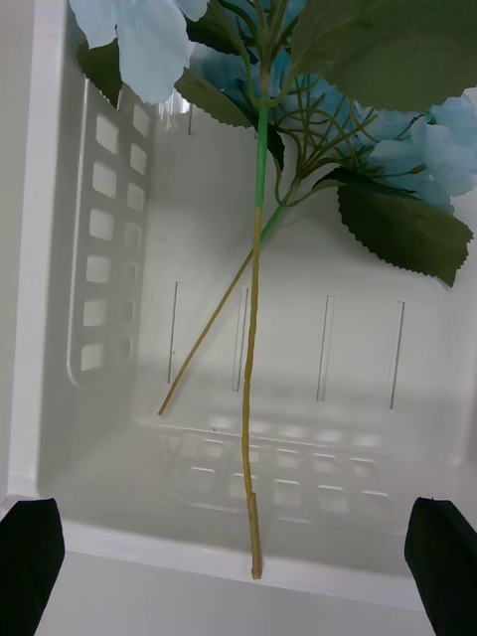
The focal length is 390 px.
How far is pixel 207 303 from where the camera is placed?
0.28m

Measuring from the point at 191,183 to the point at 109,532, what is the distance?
0.718 feet

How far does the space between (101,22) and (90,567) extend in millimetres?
358

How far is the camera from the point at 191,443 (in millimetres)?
263

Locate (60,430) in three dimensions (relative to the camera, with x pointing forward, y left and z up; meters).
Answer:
(0.200, 0.091, -0.058)

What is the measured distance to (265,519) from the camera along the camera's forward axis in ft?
0.63

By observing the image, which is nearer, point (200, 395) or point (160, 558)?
point (160, 558)

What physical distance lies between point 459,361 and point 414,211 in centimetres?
10.9

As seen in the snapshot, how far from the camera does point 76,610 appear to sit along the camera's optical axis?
31.2 centimetres

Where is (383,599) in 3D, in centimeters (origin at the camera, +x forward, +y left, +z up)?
(16.2, -6.2, -11.9)

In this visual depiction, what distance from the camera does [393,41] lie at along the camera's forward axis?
0.15 meters

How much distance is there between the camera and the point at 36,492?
186 millimetres

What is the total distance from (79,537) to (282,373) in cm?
15.6

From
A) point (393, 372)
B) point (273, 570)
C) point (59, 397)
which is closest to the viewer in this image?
point (273, 570)

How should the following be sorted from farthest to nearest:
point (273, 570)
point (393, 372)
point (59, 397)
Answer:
point (393, 372)
point (59, 397)
point (273, 570)

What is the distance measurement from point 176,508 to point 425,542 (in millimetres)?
132

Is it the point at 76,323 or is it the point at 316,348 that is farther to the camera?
the point at 316,348

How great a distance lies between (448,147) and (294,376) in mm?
163

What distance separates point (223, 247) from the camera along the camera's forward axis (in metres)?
0.28

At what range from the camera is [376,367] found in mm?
268

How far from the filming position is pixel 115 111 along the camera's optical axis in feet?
0.73

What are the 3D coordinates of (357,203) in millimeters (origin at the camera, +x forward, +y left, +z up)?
(257, -80, 76)

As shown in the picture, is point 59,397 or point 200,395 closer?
point 59,397
